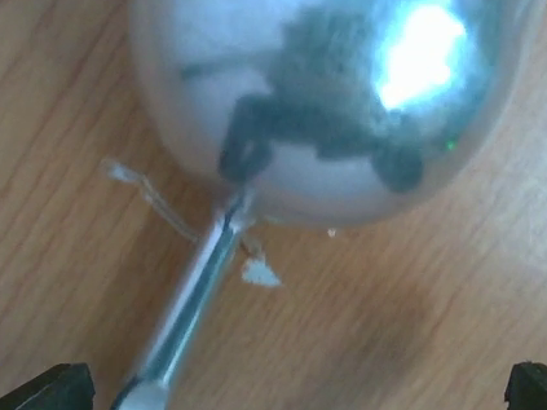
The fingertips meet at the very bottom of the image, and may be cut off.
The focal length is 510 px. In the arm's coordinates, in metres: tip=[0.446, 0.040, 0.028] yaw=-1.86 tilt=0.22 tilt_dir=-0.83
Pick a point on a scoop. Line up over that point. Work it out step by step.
Scoop: pixel (330, 48)
Where the gripper would land: (294, 359)
Gap right in the picture: about 0.001 m
Gap up in the picture: about 0.062 m
Picture right, in the arm's axes = (cos(yaw), sin(yaw)) = (cos(-1.86), sin(-1.86)) = (-0.285, -0.958)
Picture up, in the arm's axes = (-sin(yaw), cos(yaw)) = (0.958, -0.285)
Move = gap right * picture right + gap up * picture up = 0.001 * (-0.285, -0.958) + 0.062 * (0.958, -0.285) = (0.059, -0.019) m
Target = tip + move = (0.446, 0.040) + (0.059, -0.019) = (0.505, 0.021) m
Length of the move = sqrt(0.059^2 + (-0.019)^2) = 0.062 m
Lined up before moving (within 0.02 m)? 0.062 >= 0.02, so no
